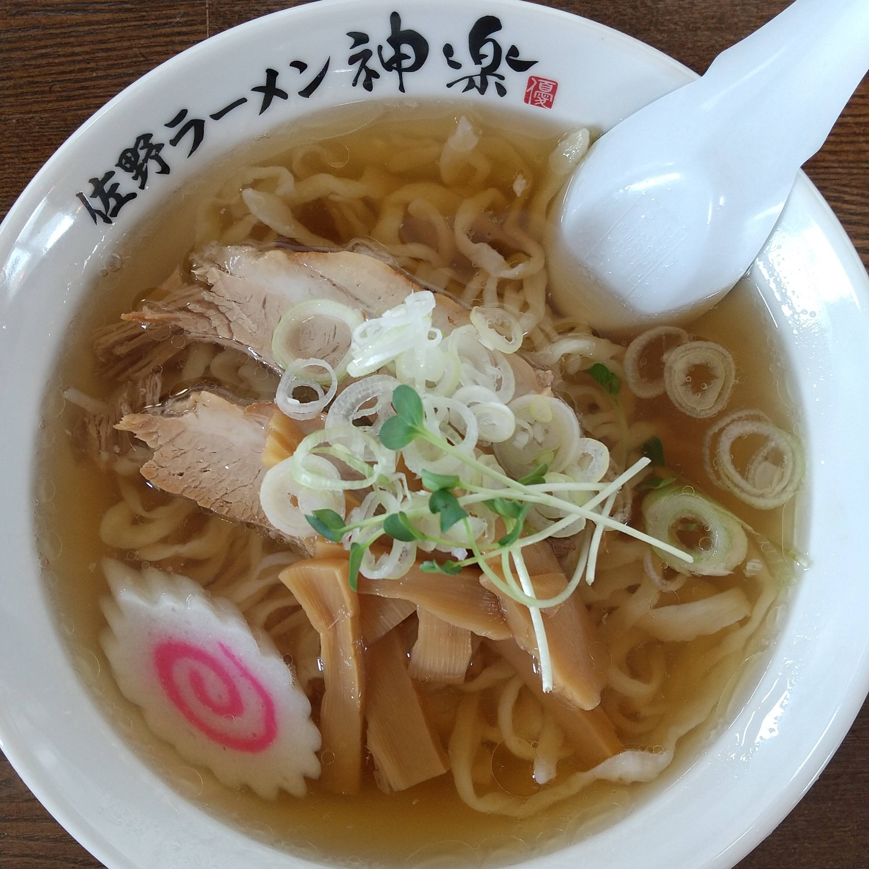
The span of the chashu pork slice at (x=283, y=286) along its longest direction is 9 cm.
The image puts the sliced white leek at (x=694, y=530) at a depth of 22 cm.
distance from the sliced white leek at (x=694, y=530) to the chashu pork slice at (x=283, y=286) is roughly 11 cm
